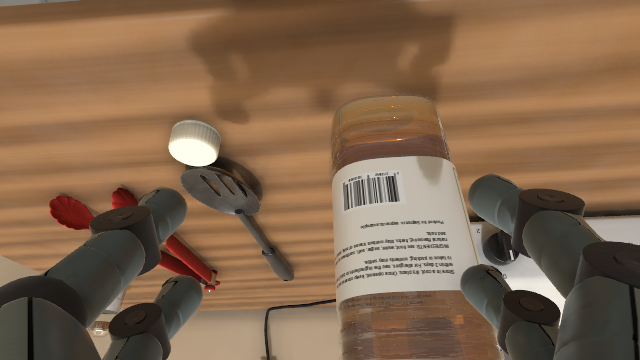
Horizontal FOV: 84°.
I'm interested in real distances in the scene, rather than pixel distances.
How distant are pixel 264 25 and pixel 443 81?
0.395 feet

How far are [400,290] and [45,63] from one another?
0.25 meters

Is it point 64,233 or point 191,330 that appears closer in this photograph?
point 64,233

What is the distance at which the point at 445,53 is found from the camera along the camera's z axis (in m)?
0.22

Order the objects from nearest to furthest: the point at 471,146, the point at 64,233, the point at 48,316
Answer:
1. the point at 48,316
2. the point at 471,146
3. the point at 64,233

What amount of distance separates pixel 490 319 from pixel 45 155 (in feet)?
1.13

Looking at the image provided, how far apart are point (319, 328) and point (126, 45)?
2.255ft

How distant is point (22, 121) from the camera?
0.26 meters

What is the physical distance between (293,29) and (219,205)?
21.2 centimetres

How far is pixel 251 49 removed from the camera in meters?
0.21

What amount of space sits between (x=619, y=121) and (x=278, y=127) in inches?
10.23

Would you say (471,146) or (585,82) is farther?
(471,146)

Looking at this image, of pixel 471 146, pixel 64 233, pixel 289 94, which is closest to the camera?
pixel 289 94

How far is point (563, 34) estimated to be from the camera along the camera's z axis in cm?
20.7

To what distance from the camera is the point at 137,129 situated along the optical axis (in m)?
0.27

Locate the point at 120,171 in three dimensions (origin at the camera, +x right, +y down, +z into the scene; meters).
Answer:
(-0.179, -0.008, 0.319)

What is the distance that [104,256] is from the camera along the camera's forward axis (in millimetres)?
86

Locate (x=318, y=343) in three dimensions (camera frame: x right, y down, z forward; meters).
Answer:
(-0.003, 0.342, 0.744)

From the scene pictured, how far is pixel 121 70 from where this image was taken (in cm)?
22.4

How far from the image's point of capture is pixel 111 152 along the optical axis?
295 mm

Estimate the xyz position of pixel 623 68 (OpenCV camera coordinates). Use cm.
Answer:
(19.5, -7.2, 22.8)

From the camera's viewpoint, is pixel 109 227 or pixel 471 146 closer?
pixel 109 227

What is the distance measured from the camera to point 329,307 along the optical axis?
0.78 m
